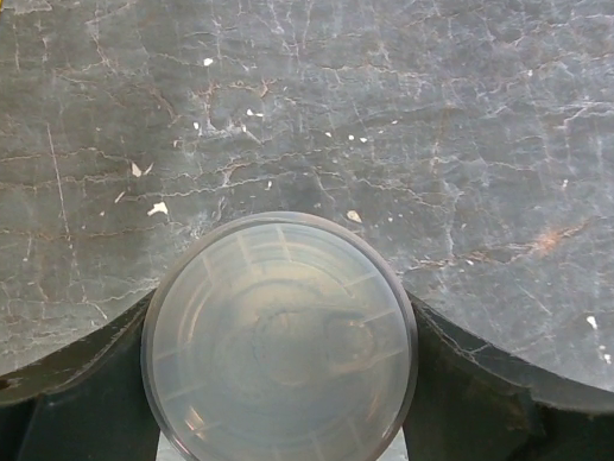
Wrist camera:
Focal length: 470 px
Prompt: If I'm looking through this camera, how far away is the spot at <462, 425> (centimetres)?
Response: Roughly 8.5 centimetres.

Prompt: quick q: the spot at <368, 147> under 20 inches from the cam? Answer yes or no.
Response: Yes.

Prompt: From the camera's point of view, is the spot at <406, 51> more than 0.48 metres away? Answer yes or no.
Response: No.

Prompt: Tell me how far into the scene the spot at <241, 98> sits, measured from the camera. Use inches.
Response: Roughly 10.6 inches.

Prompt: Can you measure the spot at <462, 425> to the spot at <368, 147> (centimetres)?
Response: Roughly 21.0 centimetres.

